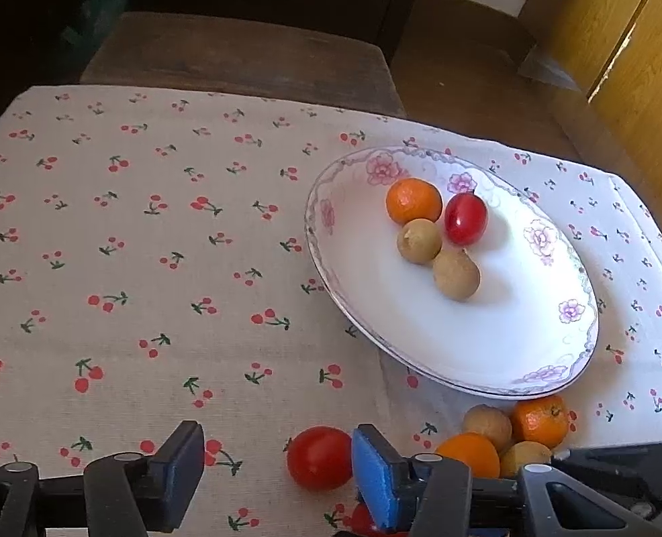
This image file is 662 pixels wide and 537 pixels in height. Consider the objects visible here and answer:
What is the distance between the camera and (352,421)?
22.4cm

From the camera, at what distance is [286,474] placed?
0.199 m

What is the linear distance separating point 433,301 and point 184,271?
0.137 metres

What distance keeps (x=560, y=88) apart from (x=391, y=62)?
43.6cm

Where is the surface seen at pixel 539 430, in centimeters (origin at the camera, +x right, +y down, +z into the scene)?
(10.6, 7.7, 22.6)

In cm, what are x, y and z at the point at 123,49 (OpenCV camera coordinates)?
(-17.7, -19.9, 39.0)

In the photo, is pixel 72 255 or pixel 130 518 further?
pixel 72 255

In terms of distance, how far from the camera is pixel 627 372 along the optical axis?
29.4 cm

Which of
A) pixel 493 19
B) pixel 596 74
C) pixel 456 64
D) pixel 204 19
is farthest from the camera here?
pixel 493 19

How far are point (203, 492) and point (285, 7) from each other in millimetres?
880

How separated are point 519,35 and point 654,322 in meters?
1.197

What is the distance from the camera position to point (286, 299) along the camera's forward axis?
0.259 m

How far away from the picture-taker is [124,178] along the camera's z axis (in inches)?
11.30

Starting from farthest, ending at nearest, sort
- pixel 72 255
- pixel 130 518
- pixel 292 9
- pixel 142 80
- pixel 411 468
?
pixel 292 9 > pixel 142 80 > pixel 72 255 > pixel 411 468 > pixel 130 518

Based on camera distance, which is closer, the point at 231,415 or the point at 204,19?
the point at 231,415

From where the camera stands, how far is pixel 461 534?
0.230 ft

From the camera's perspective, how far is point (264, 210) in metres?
0.301

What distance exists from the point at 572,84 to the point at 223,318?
1.138 metres

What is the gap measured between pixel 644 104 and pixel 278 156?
2.849ft

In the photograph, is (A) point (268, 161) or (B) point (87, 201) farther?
(A) point (268, 161)

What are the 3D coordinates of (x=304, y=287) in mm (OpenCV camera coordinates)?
(-14, 10, 267)

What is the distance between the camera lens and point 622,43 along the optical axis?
87.5 cm

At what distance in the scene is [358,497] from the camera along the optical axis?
0.199 meters
